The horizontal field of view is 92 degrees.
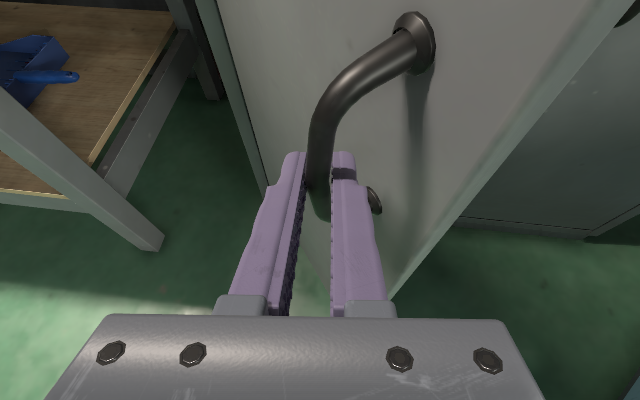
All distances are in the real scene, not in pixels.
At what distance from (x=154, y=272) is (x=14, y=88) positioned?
1.446 feet

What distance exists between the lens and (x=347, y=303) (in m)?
0.077

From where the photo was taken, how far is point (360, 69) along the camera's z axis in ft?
0.338

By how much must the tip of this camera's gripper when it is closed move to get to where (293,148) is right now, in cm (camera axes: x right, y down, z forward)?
(-2.8, -3.7, 16.6)

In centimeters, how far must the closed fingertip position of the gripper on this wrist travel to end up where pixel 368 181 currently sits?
4.4

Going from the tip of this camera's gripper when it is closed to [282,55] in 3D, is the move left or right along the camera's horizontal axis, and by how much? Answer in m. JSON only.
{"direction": "left", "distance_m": 0.028}

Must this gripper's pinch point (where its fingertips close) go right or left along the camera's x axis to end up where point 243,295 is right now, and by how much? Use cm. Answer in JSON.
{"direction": "left", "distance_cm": 1.9}

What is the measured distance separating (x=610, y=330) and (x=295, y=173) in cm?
81.5

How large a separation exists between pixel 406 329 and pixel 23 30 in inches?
43.09

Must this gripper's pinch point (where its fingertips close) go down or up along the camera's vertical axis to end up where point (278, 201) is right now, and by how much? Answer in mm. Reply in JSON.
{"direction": "down", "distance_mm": 19}

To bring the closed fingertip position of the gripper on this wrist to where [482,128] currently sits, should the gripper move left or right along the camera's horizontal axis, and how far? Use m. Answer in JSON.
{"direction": "right", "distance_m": 0.052}

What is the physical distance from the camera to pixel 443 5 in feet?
0.303

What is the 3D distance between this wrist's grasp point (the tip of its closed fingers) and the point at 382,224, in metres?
0.068

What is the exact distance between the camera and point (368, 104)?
156 mm

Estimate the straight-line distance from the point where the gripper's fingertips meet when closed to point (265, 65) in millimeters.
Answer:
168

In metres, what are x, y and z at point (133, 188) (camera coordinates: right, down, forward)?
(-0.486, -0.030, 0.811)

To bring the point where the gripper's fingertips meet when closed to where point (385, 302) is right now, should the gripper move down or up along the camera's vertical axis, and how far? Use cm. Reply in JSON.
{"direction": "down", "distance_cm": 4.3}

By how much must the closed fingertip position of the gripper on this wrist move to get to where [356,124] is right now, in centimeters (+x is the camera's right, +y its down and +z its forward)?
(2.1, -2.5, 1.0)

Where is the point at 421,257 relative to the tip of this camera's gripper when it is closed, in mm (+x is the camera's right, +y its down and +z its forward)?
(65, 55, 32)

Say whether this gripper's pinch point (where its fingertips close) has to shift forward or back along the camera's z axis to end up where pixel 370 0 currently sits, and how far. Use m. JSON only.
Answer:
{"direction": "back", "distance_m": 0.047}
